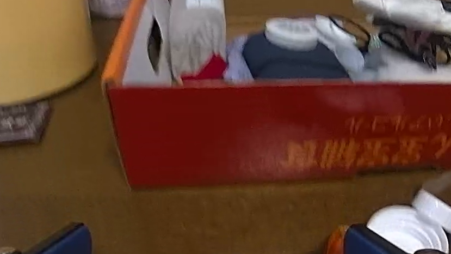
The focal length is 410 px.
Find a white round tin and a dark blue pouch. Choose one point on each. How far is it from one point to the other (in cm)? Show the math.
White round tin: at (292, 33), depth ≈ 28.9 cm
Dark blue pouch: at (290, 60), depth ≈ 26.7 cm
Offset in the image plane ≈ 2.6 cm
Depth offset = 28.9 - 26.7 = 2.2 cm
Straight-line distance = sqrt(offset in the image plane^2 + depth offset^2) = sqrt(2.6^2 + 2.2^2) = 3.4 cm
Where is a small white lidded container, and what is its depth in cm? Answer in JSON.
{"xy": [420, 224], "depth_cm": 17.4}
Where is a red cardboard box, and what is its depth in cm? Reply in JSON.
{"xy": [328, 137], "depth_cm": 20.5}
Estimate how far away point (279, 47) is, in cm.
28.3
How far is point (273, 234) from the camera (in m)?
0.197
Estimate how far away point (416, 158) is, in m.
0.220
